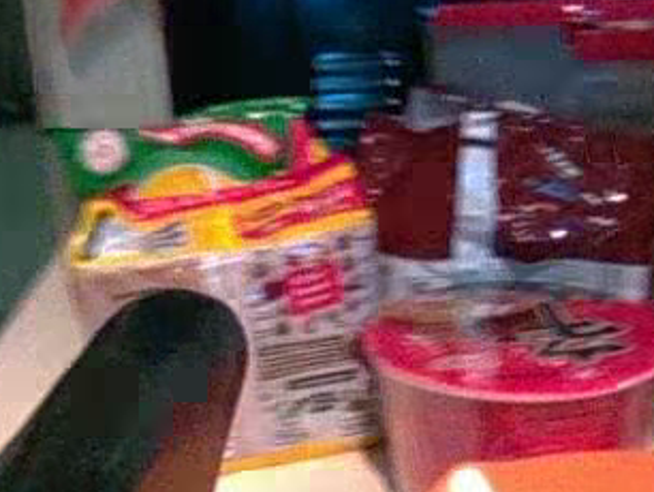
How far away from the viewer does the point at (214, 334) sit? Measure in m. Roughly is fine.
0.09 m.
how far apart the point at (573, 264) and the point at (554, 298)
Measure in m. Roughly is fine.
0.02 m.
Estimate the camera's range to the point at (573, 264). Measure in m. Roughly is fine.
0.41 m.
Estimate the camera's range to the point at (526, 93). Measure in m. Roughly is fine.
0.47 m.
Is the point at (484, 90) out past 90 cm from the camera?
No.
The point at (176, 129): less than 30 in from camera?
Yes.
